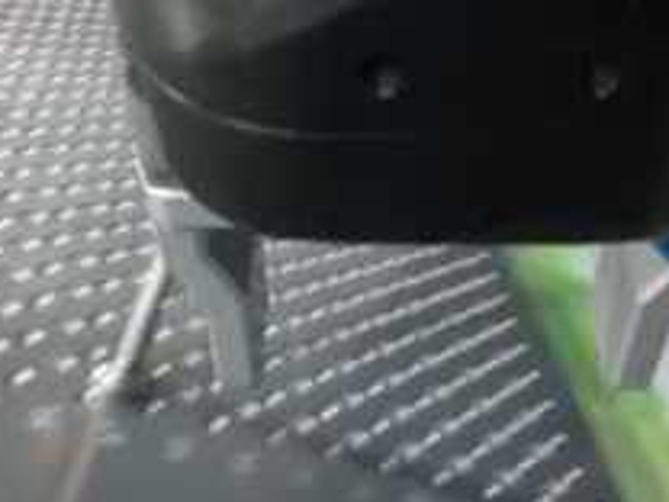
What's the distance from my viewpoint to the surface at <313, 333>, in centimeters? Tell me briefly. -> Seen from the camera, the surface at <313, 333> lies at a depth of 37.1 centimeters.
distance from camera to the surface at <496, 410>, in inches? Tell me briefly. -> The surface at <496, 410> is at a depth of 14.8 inches.
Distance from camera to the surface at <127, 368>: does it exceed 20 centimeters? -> yes
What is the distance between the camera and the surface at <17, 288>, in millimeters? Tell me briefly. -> The z-distance from the camera to the surface at <17, 288> is 322 millimeters.
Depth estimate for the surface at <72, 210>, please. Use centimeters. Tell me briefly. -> The distance from the camera to the surface at <72, 210> is 37.6 centimeters.
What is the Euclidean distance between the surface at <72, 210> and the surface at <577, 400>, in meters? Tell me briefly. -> The distance from the surface at <72, 210> to the surface at <577, 400> is 0.220 meters.
